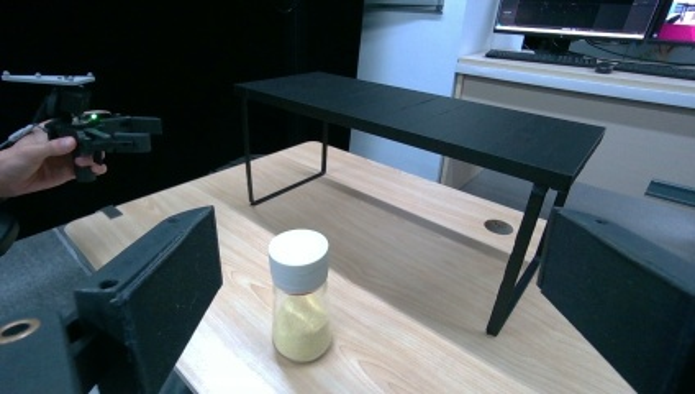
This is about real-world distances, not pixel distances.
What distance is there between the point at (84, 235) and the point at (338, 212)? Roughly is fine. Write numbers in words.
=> Four hundred thirty millimetres
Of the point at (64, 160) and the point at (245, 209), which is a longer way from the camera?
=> The point at (245, 209)
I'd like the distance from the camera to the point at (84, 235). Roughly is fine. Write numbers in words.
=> Five hundred eighty millimetres
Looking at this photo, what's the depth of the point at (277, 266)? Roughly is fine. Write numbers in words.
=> Three hundred fifty millimetres
